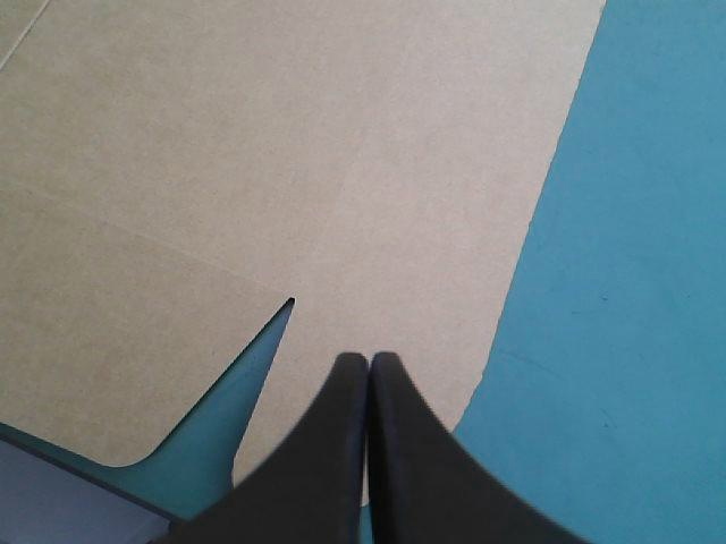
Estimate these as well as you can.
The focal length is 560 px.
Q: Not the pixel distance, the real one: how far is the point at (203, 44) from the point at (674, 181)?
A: 10.6 inches
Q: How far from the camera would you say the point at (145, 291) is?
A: 10.6 inches
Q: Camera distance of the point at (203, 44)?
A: 11.9 inches
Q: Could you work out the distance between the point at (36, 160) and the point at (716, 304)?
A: 14.0 inches
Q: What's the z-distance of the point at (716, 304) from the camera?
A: 11.9 inches
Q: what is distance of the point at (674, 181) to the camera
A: 12.5 inches
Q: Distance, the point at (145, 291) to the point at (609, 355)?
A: 9.1 inches
